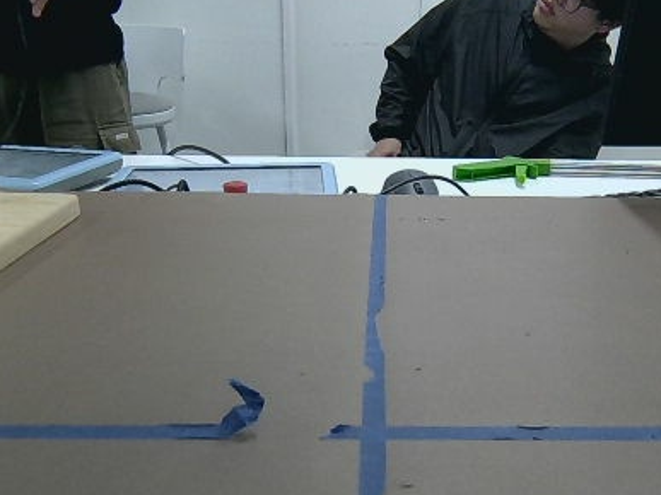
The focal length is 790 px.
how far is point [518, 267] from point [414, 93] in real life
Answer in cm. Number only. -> 114.8
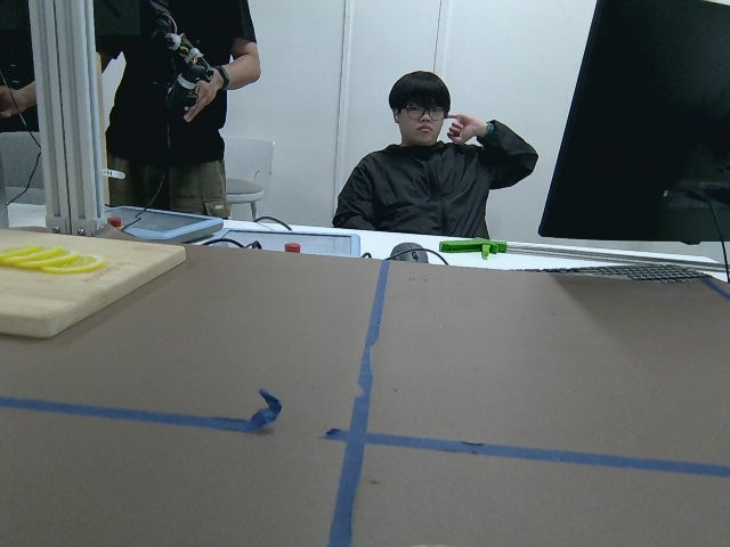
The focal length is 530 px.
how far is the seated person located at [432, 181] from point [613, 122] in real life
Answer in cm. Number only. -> 110.8
